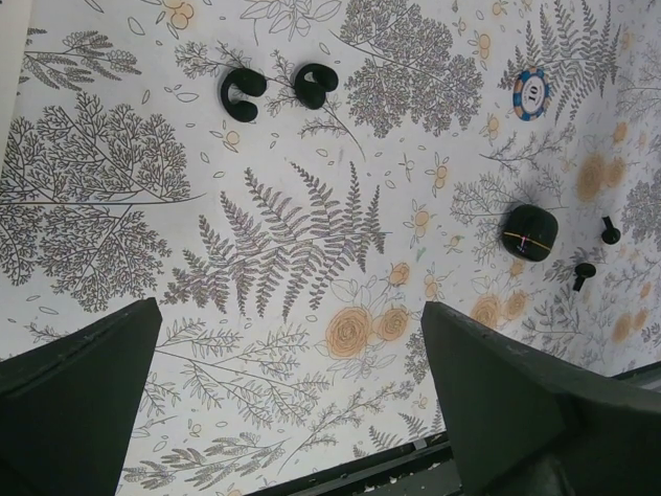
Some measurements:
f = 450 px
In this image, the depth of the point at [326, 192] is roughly 0.286 metres.
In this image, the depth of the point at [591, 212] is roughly 0.460 metres.
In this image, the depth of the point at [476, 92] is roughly 0.336 metres.
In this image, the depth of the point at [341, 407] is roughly 0.339 metres.
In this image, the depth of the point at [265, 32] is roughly 0.241 metres.
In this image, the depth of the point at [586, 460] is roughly 0.069 metres.
